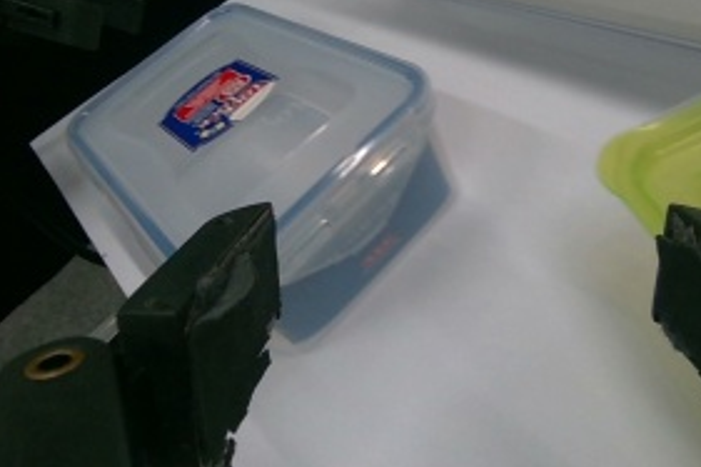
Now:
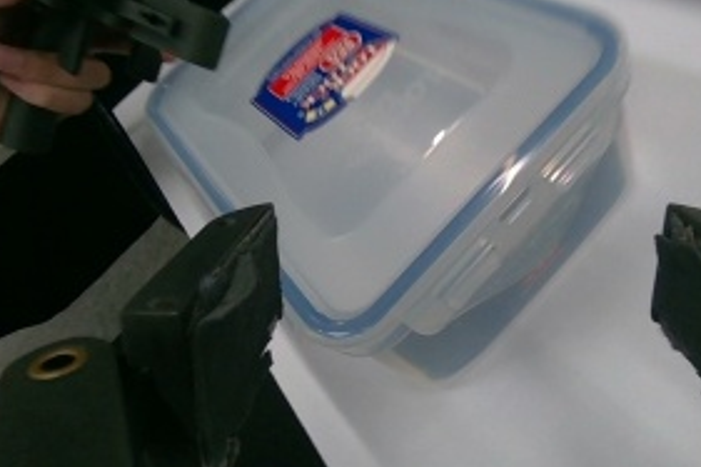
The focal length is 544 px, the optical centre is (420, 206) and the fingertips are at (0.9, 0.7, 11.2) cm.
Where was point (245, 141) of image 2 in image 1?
[151, 154]
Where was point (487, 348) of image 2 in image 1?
[337, 318]
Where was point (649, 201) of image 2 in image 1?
[471, 207]
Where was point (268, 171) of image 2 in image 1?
[167, 176]
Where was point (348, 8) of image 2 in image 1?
[243, 56]
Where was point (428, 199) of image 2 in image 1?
[286, 192]
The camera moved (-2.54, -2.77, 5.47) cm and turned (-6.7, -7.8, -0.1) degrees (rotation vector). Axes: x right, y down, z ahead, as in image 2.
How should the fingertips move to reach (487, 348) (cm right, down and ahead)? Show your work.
Match in image 1: (337, 318)
Lens distortion: small
Corrected for the turn = (337, 318) rotated by (6.7, 7.8, 0.1) degrees = (412, 252)
Parallax in y = 252 - 348 = -96 px
Pixels from centre = 252 - 206 = 46 px
Depth = (focal length · move down - pixels from centre · move ahead) / parallax = (544 · (-2.77) - 46 · 5.47) / (-96) = (-1506.88 - 251.62) / (-96) = -1758.5 / (-96) = 18.3 cm
Right of the camera = (x - centre x) · depth / focal length = (487 - 420) · 18.3 / 544 = 2.3 cm
Down from the camera = (y - centre y) · depth / focal length = (348 - 206) · 18.3 / 544 = 4.8 cm
Offset = (right, down, depth) - fingertips = (2.3, 4.8, 18.3) - (0.9, 0.7, 11.2) = (1.4, 4.1, 7.1) cm
Between the fingers? no
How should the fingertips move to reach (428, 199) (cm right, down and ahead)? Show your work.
Match in image 1: (286, 192)
Lens distortion: small
Corrected for the turn = (286, 192) rotated by (6.7, 7.8, 0.1) degrees = (362, 129)
Parallax in y = 129 - 199 = -70 px
Pixels from centre = 129 - 206 = -77 px
Depth = (focal length · move down - pixels from centre · move ahead) / parallax = (544 · (-2.77) - (-77) · 5.47) / (-70) = (-1506.88 - (-421.19)) / (-70) = -1085.69 / (-70) = 15.5 cm
Right of the camera = (x - centre x) · depth / focal length = (428 - 420) · 15.5 / 544 = 0.2 cm
Down from the camera = (y - centre y) · depth / focal length = (199 - 206) · 15.5 / 544 = -0.2 cm
Offset = (right, down, depth) - fingertips = (0.2, -0.2, 15.5) - (0.9, 0.7, 11.2) = (-0.7, -0.9, 4.3) cm
Between the fingers? no
